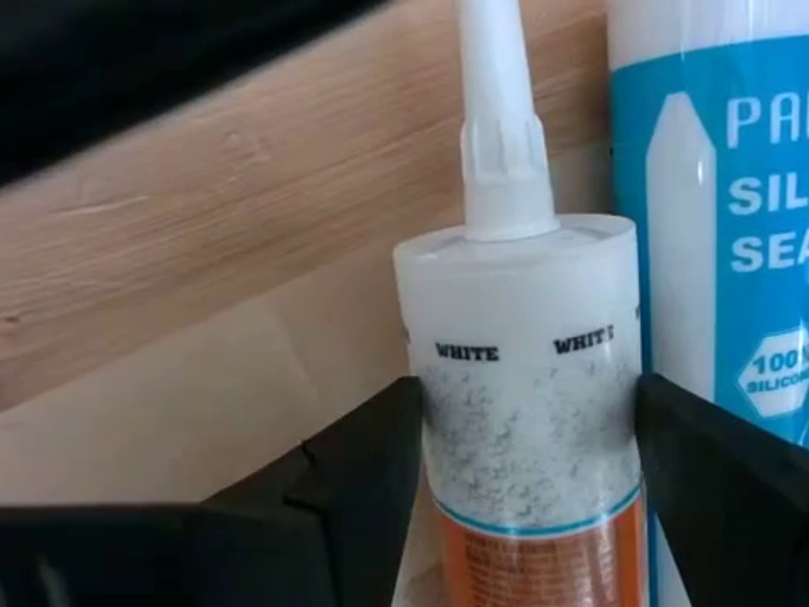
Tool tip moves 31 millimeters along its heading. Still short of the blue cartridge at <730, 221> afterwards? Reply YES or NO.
NO.
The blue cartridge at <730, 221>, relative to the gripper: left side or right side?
right
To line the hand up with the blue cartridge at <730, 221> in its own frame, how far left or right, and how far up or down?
Right by 42 millimeters, up by 34 millimeters.
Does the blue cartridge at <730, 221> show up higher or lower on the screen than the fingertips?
Higher.
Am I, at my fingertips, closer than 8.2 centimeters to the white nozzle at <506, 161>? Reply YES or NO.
YES.
